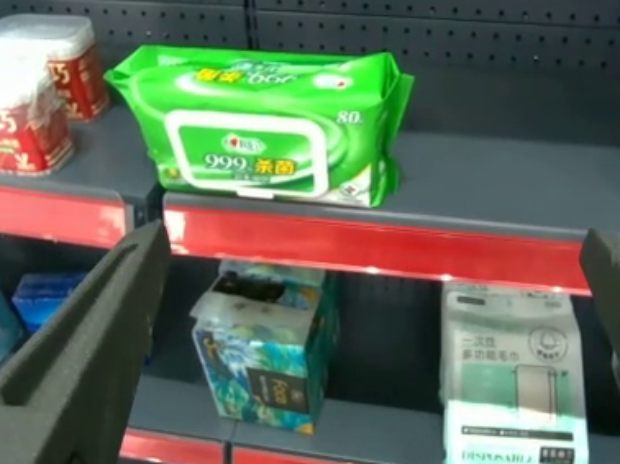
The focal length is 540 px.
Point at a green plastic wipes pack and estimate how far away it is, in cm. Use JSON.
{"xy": [268, 125], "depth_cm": 36.0}
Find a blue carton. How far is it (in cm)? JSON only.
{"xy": [46, 289], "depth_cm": 69.6}
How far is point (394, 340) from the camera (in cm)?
81.4
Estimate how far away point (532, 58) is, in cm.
58.2
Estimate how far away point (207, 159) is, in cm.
38.8
